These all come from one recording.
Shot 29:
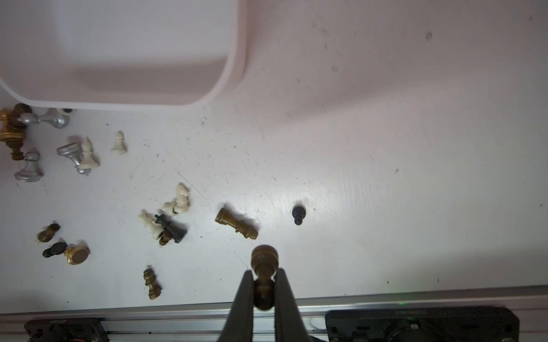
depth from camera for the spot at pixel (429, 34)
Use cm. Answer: 16.6
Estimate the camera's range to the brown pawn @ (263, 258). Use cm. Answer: 9.3
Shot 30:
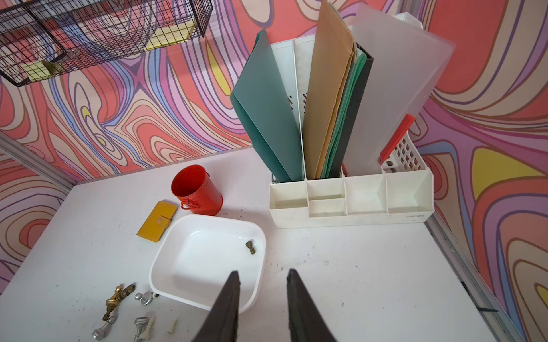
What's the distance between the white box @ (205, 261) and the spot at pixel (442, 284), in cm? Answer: 48.6
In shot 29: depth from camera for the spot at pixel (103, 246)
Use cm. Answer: 30.7
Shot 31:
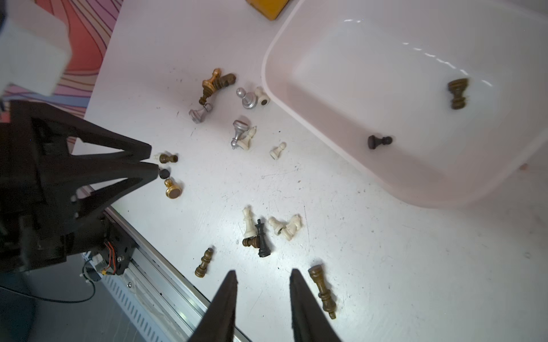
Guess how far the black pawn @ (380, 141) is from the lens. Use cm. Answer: 23.2
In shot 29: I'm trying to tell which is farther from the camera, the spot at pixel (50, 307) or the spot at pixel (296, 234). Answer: spot at pixel (50, 307)
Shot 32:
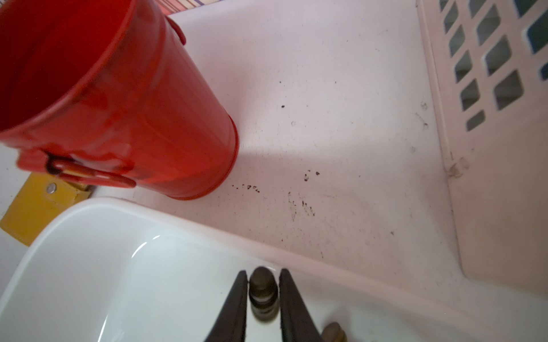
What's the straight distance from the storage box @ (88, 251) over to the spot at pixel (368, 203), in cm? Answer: 20.4
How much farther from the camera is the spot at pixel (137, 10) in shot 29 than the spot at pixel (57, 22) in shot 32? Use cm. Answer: 9.2
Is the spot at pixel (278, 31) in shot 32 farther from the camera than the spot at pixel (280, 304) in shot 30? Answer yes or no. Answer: no
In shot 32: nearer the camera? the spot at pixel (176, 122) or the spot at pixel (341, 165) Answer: spot at pixel (176, 122)
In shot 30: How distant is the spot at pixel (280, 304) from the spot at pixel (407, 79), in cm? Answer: 44.3
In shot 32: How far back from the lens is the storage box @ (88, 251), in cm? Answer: 13.7
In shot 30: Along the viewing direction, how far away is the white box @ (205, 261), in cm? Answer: 46.9
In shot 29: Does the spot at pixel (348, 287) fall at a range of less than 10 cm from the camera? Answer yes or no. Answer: no
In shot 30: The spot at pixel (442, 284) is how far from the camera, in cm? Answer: 34.9
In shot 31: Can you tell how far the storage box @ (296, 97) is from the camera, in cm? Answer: 28.7
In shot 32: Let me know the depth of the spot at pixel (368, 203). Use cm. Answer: 14.1
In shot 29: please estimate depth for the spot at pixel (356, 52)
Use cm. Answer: 17.9
